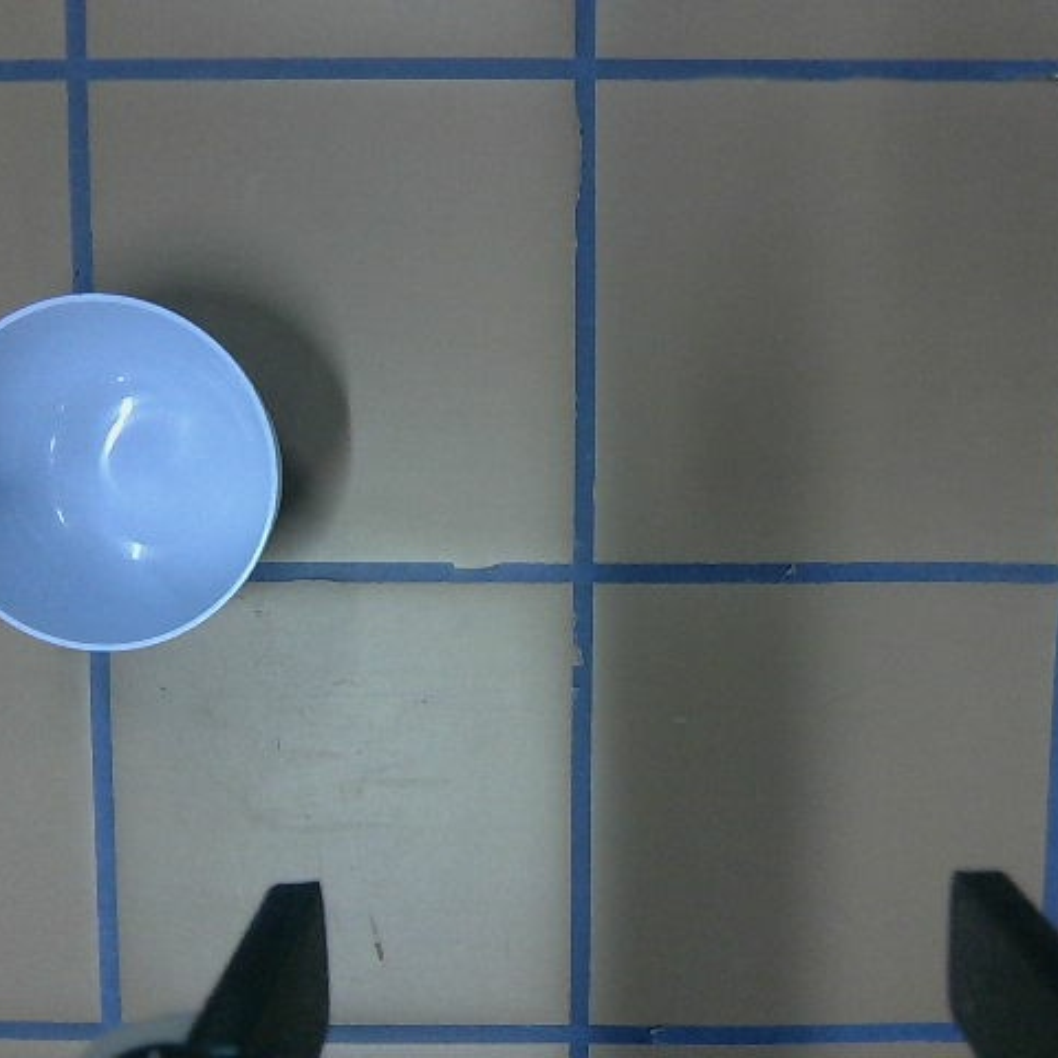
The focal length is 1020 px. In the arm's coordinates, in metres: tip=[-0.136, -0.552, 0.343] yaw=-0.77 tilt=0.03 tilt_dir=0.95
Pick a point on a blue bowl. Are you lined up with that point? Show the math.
Blue bowl: pixel (104, 474)
Spot straight below the gripper: (579, 597)
Offset right in the image ≈ -0.225 m
Offset up in the image ≈ 0.061 m
Image right, in the arm's axes = (cos(yaw), sin(yaw)) = (cos(-0.77), sin(-0.77)) = (0.718, -0.696)
Image up, in the arm's axes = (-sin(yaw), cos(yaw)) = (0.696, 0.718)
Move = offset right · image right + offset up · image up = -0.225 · (0.718, -0.696) + 0.061 · (0.696, 0.718) = (-0.119, 0.200) m
Goal = tip + move = (-0.136, -0.552) + (-0.119, 0.200) = (-0.255, -0.352) m
Distance to move = √((-0.119)² + 0.200²) = 0.233 m
Lined up (within 0.02 m)? 0.233 ≥ 0.02, so no
